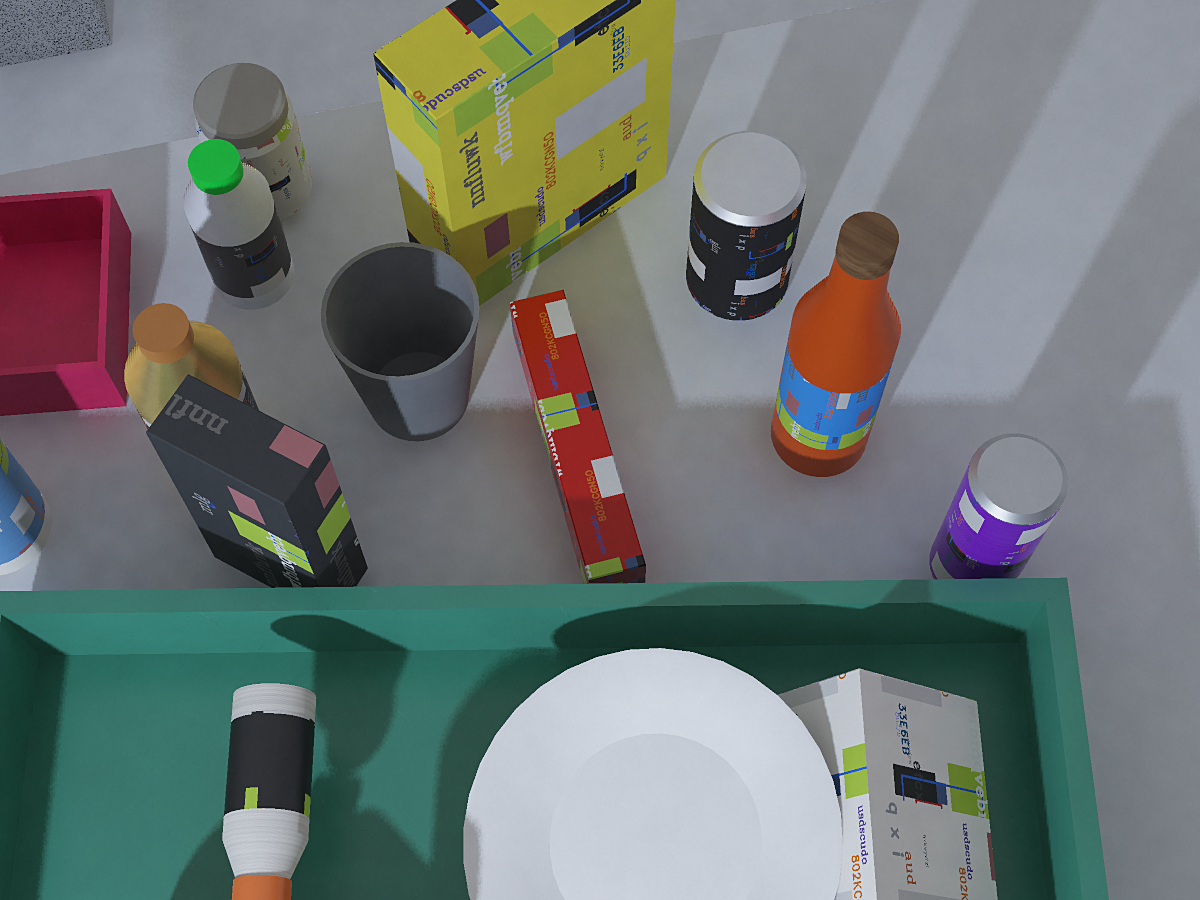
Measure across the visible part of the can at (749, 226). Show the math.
Real size ~ 6.3 cm
Opposite edges: (690, 217), (796, 234)
Size in pixels = sqrt((796 - 690)**2 + (234 - 217)**2) = 107 px
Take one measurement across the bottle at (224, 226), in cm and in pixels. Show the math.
Real size ~ 5.1 cm
Opposite edges: (195, 236), (276, 211)
Size in pixels = sqrt((276 - 195)**2 + (236 - 211)**2) = 85 px
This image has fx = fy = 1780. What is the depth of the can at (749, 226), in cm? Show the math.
Distance from the camera = focal length * real size / size in pixels = 1780 * 6.3 / 107 = 104.8 cm
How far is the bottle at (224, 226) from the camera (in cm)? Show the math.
Distance from the camera = focal length * real size / size in pixels = 1780 * 5.1 / 85 = 106.8 cm
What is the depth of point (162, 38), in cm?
223.4
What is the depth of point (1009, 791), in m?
1.00
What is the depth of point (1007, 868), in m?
0.99
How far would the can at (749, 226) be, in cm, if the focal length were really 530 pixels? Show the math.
Distance from the camera = focal length * real size / size in pixels = 530 * 6.3 / 107 = 31.2 cm
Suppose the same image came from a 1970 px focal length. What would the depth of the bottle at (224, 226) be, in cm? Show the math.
Distance from the camera = focal length * real size / size in pixels = 1970 * 5.1 / 85 = 118.2 cm
